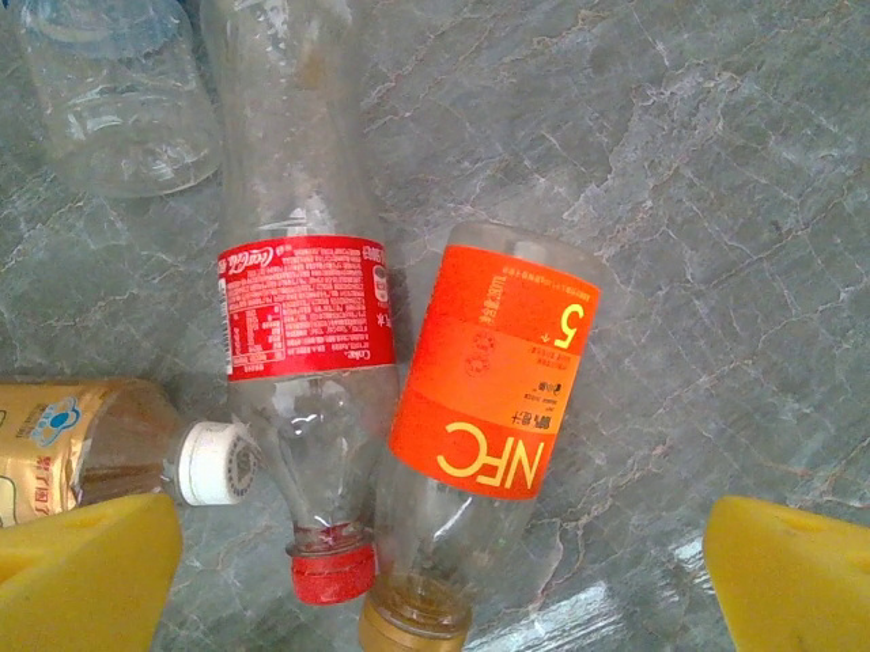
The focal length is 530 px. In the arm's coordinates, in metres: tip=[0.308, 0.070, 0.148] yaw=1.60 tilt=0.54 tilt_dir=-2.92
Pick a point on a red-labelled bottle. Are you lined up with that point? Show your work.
Red-labelled bottle: at (306, 306)
Where the gripper would land: (469, 451)
Gap right in the image ~ -0.053 m
Gap up in the image ~ 0.047 m
Image right, in the arm's axes = (cos(yaw), sin(yaw)) = (cos(1.60), sin(1.60)) = (-0.029, 1.000)
Image up, in the arm's axes = (-sin(yaw), cos(yaw)) = (-1.000, -0.029)
Move = gap right * image right + gap up * image up = -0.053 * (-0.029, 1.000) + 0.047 * (-1.000, -0.029) = (-0.045, -0.054) m
Goal = tip + move = (0.308, 0.070) + (-0.045, -0.054) = (0.263, 0.016) m
Distance to move = sqrt((-0.045)**2 + (-0.054)**2) = 0.070 m
Lined up (within 0.02 m)? 0.070 >= 0.02, so no
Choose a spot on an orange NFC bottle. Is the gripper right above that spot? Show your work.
Orange NFC bottle: at (496, 382)
Where the gripper would land: (469, 451)
Gap right in the image ~ 0.009 m
Gap up in the image ~ 0.023 m
Image right, in the arm's axes = (cos(yaw), sin(yaw)) = (cos(1.60), sin(1.60)) = (-0.029, 1.000)
Image up, in the arm's axes = (-sin(yaw), cos(yaw)) = (-1.000, -0.029)
Move = gap right * image right + gap up * image up = 0.009 * (-0.029, 1.000) + 0.023 * (-1.000, -0.029) = (-0.023, 0.008) m
Goal = tip + move = (0.308, 0.070) + (-0.023, 0.008) = (0.285, 0.078) m
Distance to move = sqrt((-0.023)**2 + 0.008**2) = 0.024 m
Lined up (within 0.02 m)? 0.024 >= 0.02, so no
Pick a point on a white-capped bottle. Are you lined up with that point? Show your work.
White-capped bottle: at (82, 440)
Where the gripper would land: (469, 451)
Gap right in the image ~ -0.130 m
Gap up in the image ~ 0.003 m
Image right, in the arm's axes = (cos(yaw), sin(yaw)) = (cos(1.60), sin(1.60)) = (-0.029, 1.000)
Image up, in the arm's axes = (-sin(yaw), cos(yaw)) = (-1.000, -0.029)
Move = gap right * image right + gap up * image up = -0.130 * (-0.029, 1.000) + 0.003 * (-1.000, -0.029) = (0.001, -0.130) m
Goal = tip + move = (0.308, 0.070) + (0.001, -0.130) = (0.309, -0.060) m
Distance to move = sqrt(0.001**2 + (-0.130)**2) = 0.130 m
Lined up (within 0.02 m)? 0.130 >= 0.02, so no
